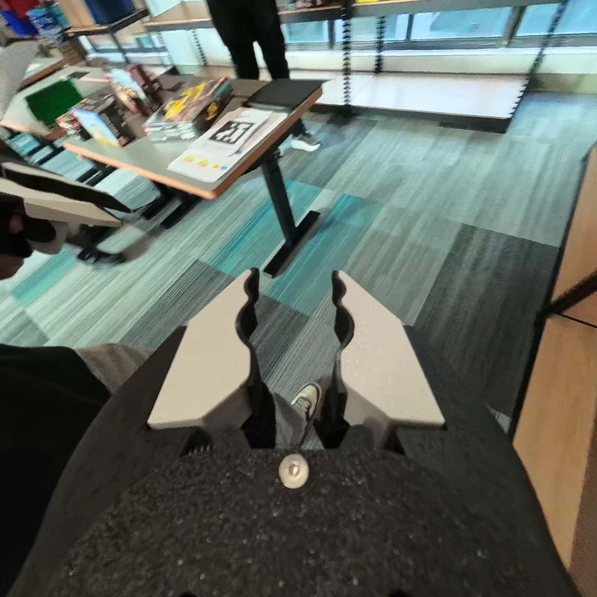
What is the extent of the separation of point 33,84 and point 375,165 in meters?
2.817

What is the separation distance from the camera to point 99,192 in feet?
0.847

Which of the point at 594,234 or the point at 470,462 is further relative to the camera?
the point at 594,234

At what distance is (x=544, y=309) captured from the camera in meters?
1.058

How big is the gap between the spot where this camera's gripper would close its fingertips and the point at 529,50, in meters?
2.994

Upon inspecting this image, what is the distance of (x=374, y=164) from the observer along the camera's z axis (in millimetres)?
1855

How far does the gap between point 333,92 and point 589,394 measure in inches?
109.91

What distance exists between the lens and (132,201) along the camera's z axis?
7.307 ft

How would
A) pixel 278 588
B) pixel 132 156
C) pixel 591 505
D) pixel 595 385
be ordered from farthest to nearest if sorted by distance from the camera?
pixel 132 156
pixel 595 385
pixel 591 505
pixel 278 588

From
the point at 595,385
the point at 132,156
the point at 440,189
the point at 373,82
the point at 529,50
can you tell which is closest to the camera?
the point at 595,385

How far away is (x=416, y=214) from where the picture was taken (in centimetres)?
154.7

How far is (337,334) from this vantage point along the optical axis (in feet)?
0.370

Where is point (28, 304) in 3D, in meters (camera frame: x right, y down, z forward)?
(-1.947, 0.046, 1.806)

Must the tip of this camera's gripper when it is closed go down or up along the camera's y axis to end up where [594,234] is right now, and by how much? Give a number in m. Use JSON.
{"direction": "up", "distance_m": 0.284}

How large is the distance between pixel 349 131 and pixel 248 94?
4.077ft

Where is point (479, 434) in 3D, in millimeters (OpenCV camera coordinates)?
(43, 32, 60)

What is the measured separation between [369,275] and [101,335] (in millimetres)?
1654

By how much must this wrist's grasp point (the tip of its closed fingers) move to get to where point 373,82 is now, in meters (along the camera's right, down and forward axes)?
(0.689, -1.962, 2.145)

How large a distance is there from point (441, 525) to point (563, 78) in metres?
3.073

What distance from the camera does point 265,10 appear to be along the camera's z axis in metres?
1.448

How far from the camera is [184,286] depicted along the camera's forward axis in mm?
1607

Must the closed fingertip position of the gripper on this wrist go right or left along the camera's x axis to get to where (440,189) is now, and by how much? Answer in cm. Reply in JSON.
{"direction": "right", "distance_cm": 91.7}

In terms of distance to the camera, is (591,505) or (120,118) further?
(120,118)

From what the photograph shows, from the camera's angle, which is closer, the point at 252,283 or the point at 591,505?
the point at 252,283

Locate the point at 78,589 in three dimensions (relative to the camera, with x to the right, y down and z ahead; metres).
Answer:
(-0.032, 0.043, 0.037)

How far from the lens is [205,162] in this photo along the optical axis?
0.958 m
